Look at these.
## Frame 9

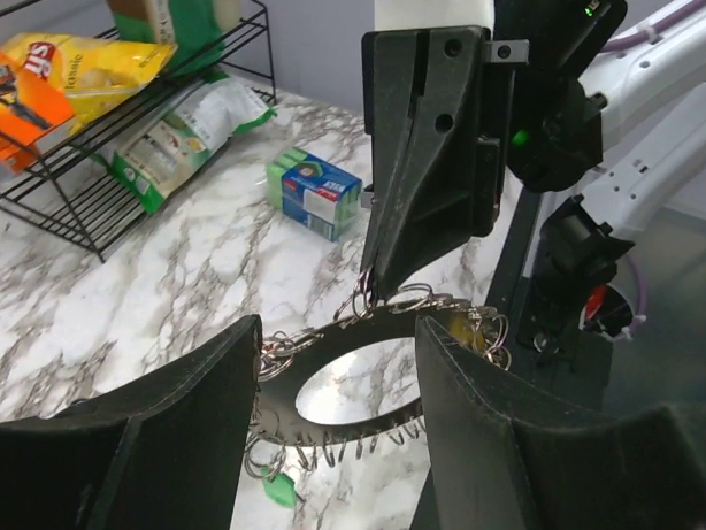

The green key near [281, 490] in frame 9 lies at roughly 43 cm from the camera.
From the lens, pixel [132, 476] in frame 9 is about 6 cm away.
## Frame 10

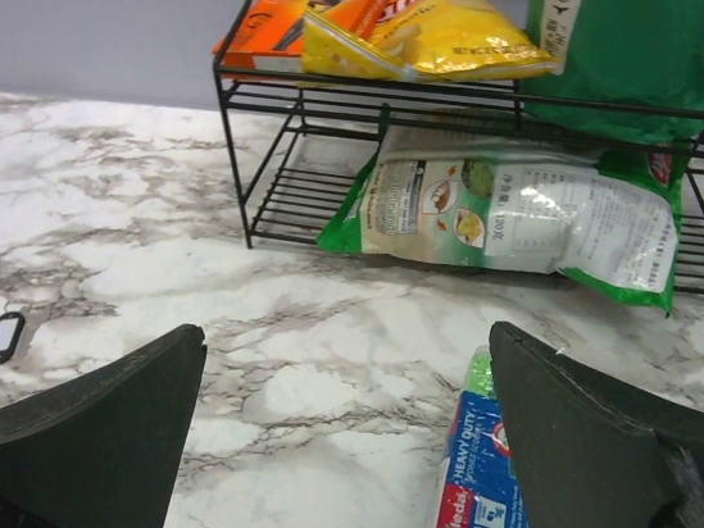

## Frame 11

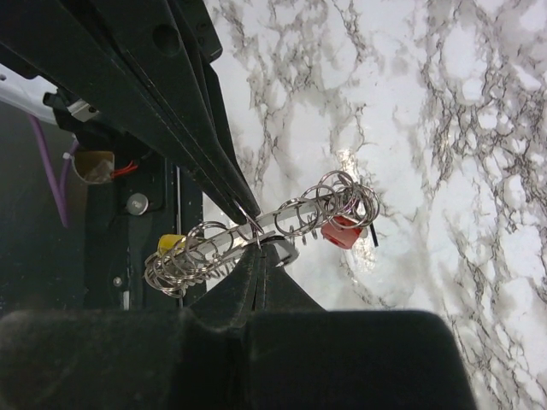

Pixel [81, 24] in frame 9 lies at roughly 69 cm from the camera.
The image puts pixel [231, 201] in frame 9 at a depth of 67 cm.
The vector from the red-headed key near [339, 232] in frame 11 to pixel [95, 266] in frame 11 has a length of 37 cm.
